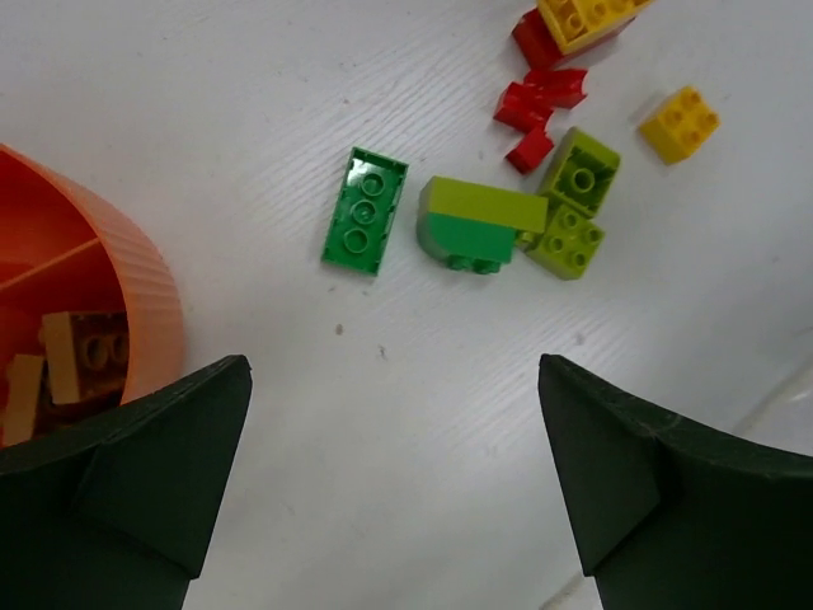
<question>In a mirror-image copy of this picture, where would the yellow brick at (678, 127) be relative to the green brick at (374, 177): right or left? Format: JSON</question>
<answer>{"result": "left"}</answer>
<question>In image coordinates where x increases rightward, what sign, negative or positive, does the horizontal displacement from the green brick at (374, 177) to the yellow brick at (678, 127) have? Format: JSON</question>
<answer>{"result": "positive"}</answer>
